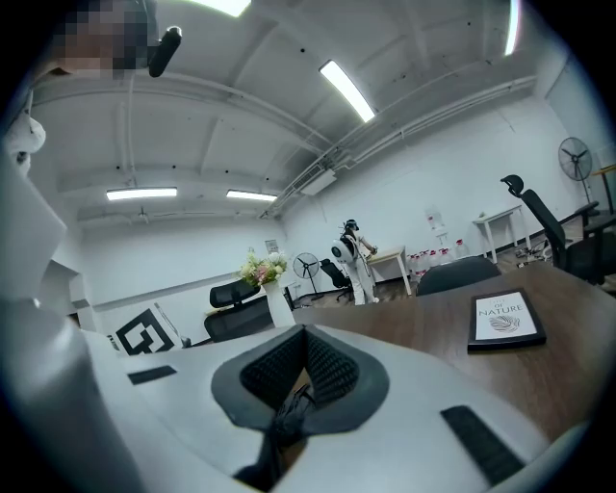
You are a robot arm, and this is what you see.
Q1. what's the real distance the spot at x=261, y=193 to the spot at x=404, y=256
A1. 3.23 m

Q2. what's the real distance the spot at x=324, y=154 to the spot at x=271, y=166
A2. 1.23 m

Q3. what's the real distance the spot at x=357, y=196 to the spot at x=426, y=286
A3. 2.98 m

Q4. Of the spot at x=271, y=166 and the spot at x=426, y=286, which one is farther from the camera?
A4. The spot at x=271, y=166

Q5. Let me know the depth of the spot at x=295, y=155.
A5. 2.85 m

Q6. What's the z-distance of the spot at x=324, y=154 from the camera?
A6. 2.40 m

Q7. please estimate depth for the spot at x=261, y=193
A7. 2.88 m

